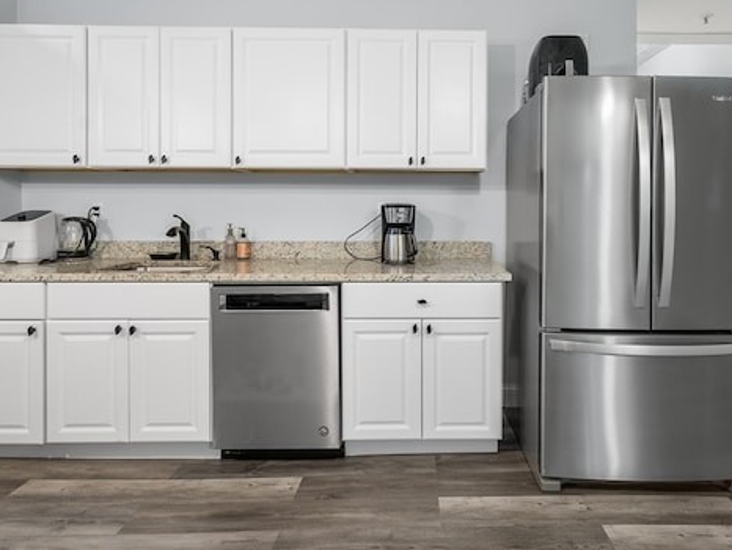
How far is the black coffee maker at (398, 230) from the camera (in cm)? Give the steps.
Endpoints: (398, 203), (398, 265)
Actual size ≈ 32.6 cm
Size in pixels = 265 − 203 = 62 px
Focal length ≈ 620 px
Distance from the camera = focal length × actual size / size in pixels = 620 × 32.6 / 62 = 326.0 cm
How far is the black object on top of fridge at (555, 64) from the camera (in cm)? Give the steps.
Endpoints: (580, 36), (528, 98)
Actual size ≈ 38.9 cm
Size in pixels = √((580 − 528)² + (98 − 36)²) = 81 px
Distance from the camera = focal length × actual size / size in pixels = 620 × 38.9 / 81 = 297.8 cm
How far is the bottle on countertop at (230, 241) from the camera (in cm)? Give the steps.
Endpoints: (230, 223), (229, 259)
Actual size ≈ 20.3 cm
Size in pixels = √((230 − 229)² + (259 − 223)²) = 36 px
Distance from the camera = focal length × actual size / size in pixels = 620 × 20.3 / 36 = 349.6 cm
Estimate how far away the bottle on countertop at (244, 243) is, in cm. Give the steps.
Endpoints: (243, 227), (243, 260)
Actual size ≈ 18.0 cm
Size in pixels = 260 − 227 = 33 px
Distance from the camera = focal length × actual size / size in pixels = 620 × 18.0 / 33 = 338.2 cm
